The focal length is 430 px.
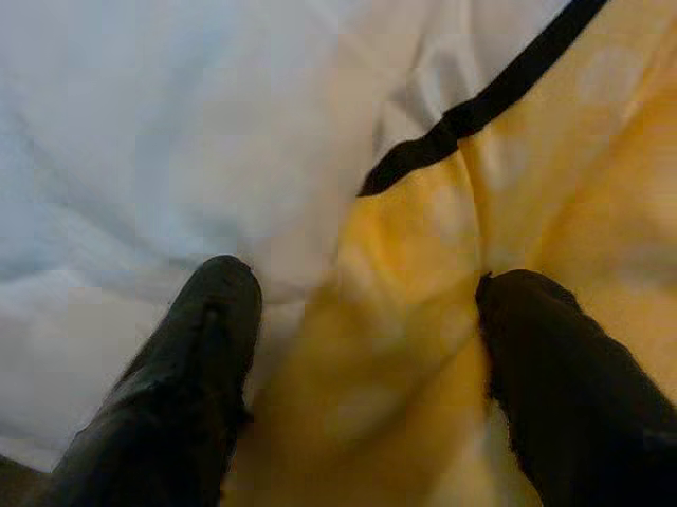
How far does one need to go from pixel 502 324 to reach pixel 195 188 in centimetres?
7.5

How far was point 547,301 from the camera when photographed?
8.4cm

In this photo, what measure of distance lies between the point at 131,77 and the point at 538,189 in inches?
3.74

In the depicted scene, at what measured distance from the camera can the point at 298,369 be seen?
3.78 inches

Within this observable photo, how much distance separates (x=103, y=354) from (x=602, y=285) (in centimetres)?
11.3

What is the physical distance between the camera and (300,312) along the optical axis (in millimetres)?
100

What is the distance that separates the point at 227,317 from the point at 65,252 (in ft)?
0.154

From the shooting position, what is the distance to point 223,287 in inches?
3.42

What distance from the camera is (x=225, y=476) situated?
0.268 ft

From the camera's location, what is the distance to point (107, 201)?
0.318 ft

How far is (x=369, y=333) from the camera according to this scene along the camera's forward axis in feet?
0.310

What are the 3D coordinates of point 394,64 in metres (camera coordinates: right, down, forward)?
(0.014, -0.045, 0.104)

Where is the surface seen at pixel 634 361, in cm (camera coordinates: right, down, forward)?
(4.8, 1.8, 6.8)

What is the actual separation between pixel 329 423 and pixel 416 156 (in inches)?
2.49

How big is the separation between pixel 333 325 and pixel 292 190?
33mm

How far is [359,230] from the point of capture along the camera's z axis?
0.101 meters

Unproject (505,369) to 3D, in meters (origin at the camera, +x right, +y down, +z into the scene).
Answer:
(0.036, 0.025, 0.091)

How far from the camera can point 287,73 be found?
0.333ft
